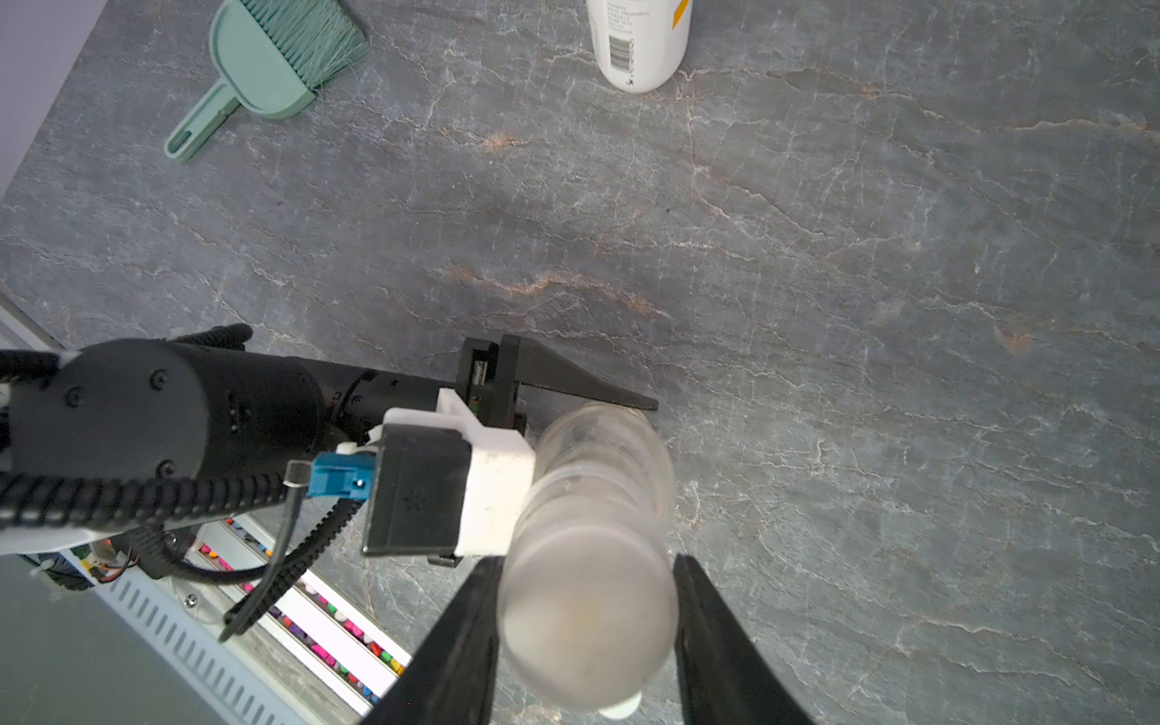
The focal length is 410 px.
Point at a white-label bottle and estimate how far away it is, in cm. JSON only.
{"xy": [638, 28], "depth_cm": 24.1}
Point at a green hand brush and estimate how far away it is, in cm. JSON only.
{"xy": [280, 43], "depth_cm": 34.0}
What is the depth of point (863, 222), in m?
0.278
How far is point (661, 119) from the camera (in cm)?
30.2
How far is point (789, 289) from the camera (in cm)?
28.2
